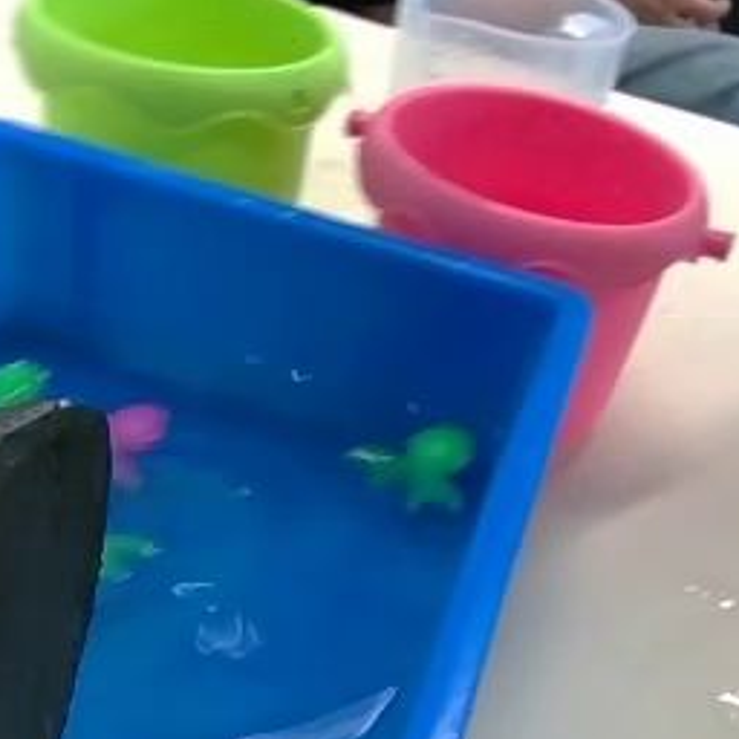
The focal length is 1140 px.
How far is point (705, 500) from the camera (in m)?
0.377
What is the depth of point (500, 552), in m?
0.223
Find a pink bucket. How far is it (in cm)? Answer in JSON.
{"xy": [518, 177], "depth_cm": 40.3}
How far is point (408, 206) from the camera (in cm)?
32.8
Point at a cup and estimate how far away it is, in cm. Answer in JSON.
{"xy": [194, 33], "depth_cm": 42.3}
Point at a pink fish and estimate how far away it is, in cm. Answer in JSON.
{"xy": [137, 428], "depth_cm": 32.3}
